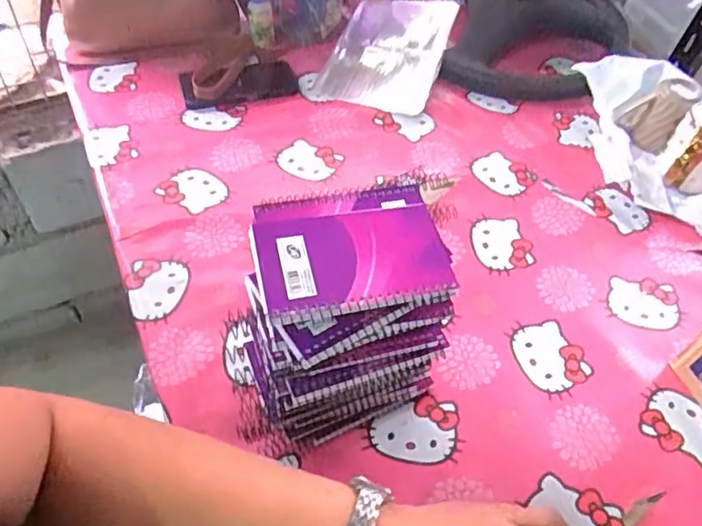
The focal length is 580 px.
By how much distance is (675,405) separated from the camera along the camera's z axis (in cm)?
58.1

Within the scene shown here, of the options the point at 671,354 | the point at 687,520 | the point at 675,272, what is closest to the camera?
the point at 687,520

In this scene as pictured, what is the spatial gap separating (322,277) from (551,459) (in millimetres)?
313

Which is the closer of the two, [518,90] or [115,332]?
[518,90]

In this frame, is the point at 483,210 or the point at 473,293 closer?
the point at 473,293

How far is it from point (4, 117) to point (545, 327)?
0.95 meters

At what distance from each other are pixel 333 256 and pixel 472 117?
53.2 cm

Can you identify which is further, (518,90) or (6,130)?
(6,130)

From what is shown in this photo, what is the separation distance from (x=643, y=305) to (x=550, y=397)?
17.7cm

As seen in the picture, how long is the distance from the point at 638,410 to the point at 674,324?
0.13 m

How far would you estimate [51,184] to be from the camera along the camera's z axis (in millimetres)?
1094

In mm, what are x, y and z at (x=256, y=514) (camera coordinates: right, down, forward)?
(-54, 144, 330)

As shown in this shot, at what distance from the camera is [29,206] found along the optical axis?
1.10 metres

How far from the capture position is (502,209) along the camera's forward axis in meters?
0.73

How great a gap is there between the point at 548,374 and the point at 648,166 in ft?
1.24

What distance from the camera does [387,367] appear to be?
1.466 ft

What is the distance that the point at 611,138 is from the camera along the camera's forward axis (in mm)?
795

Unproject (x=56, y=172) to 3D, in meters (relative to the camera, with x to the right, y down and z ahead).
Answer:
(-0.550, -0.170, 1.081)

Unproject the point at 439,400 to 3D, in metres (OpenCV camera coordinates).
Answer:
(0.088, 0.137, 0.573)

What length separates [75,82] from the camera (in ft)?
2.75

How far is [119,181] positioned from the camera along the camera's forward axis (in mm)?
723

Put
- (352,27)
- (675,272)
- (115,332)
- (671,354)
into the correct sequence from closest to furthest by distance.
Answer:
(671,354), (675,272), (352,27), (115,332)

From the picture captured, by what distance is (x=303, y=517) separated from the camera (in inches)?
13.24
